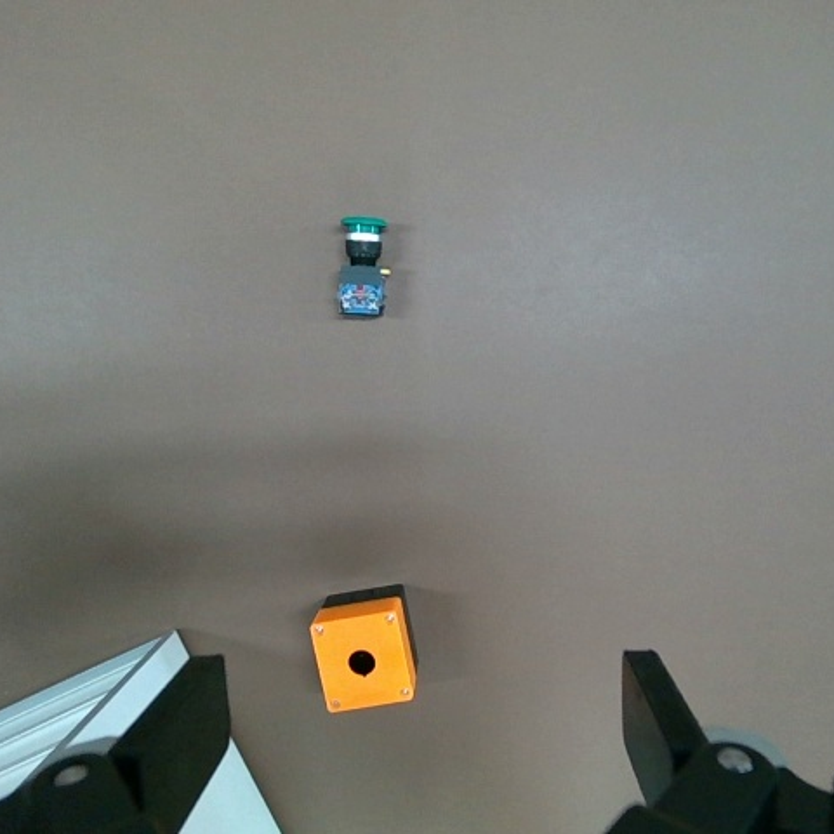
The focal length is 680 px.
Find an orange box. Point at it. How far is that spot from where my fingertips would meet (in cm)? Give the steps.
Where the fingertips would meet: at (425, 664), depth: about 16.4 cm
Orange box: at (364, 642), depth: about 54.8 cm
Forward = object depth - fingertip depth = 54.8 - 16.4 = 38.4 cm
Right of the fingertips: about -7.6 cm
Down from the fingertips: about 12.2 cm
Distance = sqrt(forward^2 + right^2 + down^2) = sqrt(38.4^2 + (-7.6)^2 + 12.2^2) = 41.0 cm
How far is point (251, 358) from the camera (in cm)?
58.0
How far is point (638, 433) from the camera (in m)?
0.587
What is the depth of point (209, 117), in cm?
55.4
